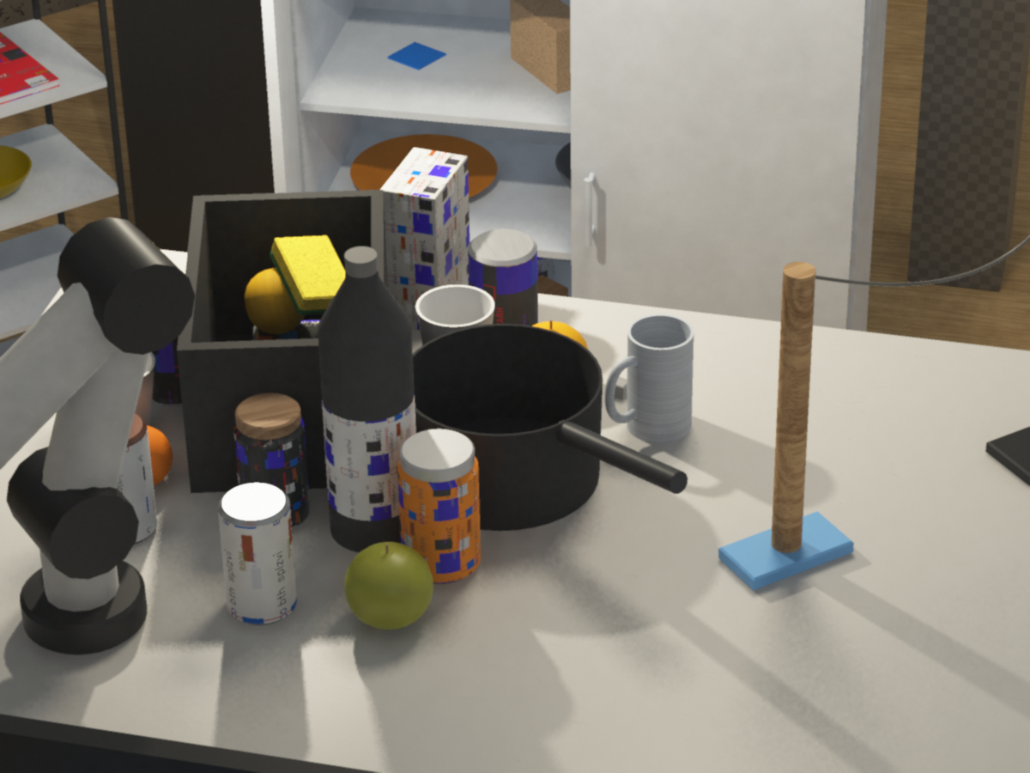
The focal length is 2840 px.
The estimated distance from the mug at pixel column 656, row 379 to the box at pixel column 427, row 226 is one foot.
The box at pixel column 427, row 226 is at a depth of ten feet.
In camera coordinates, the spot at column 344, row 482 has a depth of nine feet.
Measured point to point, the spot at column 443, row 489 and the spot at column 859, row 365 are two feet apart.
